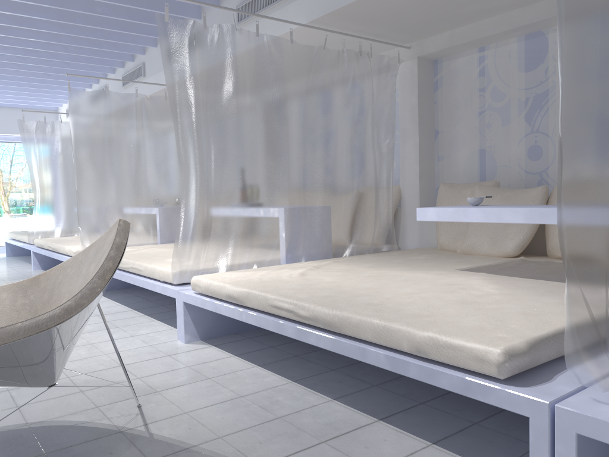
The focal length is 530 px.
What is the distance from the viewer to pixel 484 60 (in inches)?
153

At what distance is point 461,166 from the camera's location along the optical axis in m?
4.09

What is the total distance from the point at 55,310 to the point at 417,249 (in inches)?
113

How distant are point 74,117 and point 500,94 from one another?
3.61m

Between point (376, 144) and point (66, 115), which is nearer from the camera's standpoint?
point (376, 144)

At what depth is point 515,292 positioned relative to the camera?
7.09 ft

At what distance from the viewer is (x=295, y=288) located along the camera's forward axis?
2427mm

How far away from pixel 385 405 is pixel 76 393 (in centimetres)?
133

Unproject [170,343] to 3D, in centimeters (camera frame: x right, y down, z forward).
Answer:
(-78, 66, 305)

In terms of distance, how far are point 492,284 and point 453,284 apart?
167 millimetres

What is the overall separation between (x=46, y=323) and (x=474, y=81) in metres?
3.44

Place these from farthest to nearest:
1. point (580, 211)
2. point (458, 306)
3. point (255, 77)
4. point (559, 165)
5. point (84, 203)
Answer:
point (84, 203) > point (255, 77) > point (458, 306) > point (580, 211) > point (559, 165)

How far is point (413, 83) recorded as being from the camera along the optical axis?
13.7 ft

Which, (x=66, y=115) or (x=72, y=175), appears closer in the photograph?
(x=72, y=175)

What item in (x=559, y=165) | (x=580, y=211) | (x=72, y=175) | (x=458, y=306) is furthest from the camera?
(x=72, y=175)

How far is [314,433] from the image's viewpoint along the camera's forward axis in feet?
6.02

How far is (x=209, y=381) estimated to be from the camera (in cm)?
239

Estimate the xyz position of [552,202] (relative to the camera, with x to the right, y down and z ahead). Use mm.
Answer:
(1530, -163, 3250)

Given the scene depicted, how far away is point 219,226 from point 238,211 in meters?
0.15

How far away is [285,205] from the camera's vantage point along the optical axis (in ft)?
11.3

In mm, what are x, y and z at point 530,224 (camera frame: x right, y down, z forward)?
(1388, -24, 3235)

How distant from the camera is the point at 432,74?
4.23m

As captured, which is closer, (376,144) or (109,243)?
(109,243)
